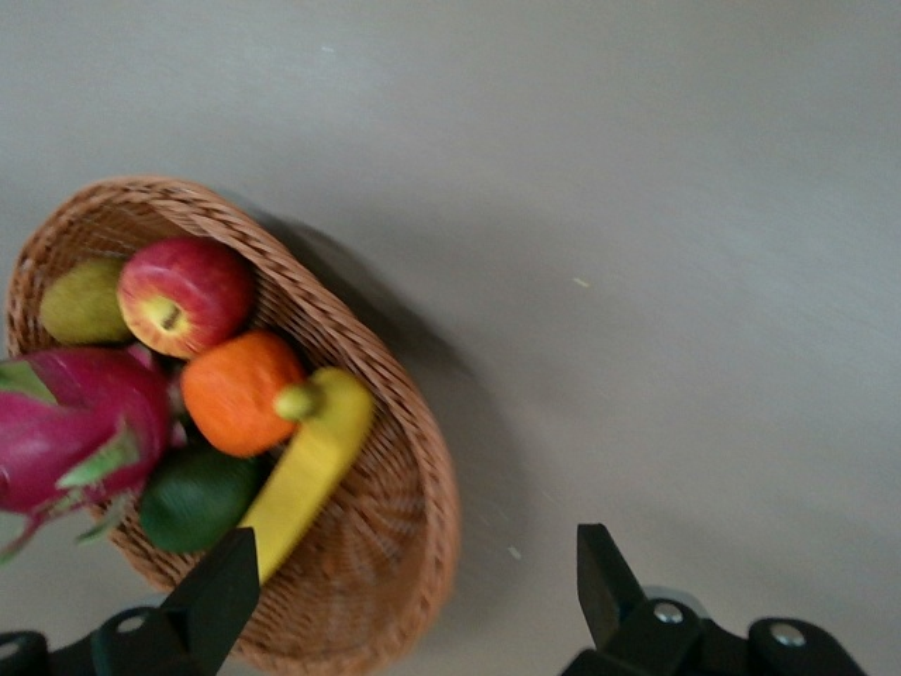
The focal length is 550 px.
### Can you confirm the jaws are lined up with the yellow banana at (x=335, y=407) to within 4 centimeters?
No.

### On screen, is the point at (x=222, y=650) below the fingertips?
Yes.

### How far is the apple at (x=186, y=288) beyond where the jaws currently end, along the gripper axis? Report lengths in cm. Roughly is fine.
16 centimeters.

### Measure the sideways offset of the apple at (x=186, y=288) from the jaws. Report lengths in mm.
140 millimeters to the left.

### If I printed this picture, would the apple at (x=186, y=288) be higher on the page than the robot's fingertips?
Yes.

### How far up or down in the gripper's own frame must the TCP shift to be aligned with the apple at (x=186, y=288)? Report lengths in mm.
72 millimeters up.

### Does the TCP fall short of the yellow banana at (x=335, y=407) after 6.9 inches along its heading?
No.

